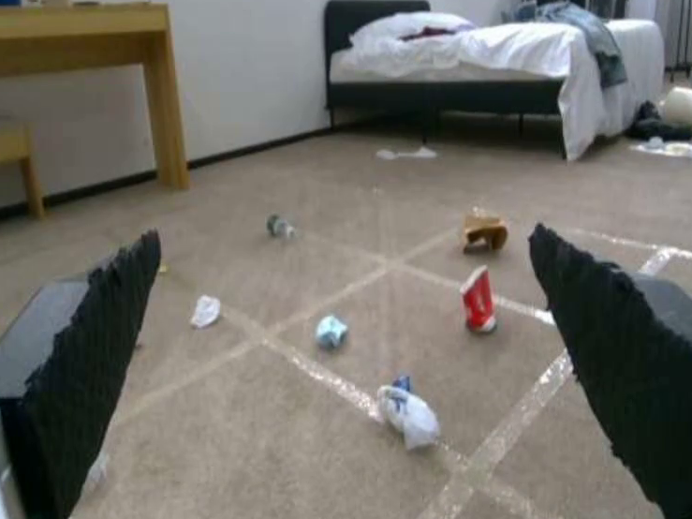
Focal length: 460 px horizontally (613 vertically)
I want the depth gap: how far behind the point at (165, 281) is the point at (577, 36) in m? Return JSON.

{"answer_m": 0.92}

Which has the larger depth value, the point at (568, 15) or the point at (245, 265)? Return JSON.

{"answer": "point at (568, 15)"}

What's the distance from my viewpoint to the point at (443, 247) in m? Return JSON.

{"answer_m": 1.64}

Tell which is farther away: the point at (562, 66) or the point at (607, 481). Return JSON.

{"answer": "point at (562, 66)"}

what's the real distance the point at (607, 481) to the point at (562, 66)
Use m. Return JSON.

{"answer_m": 2.16}

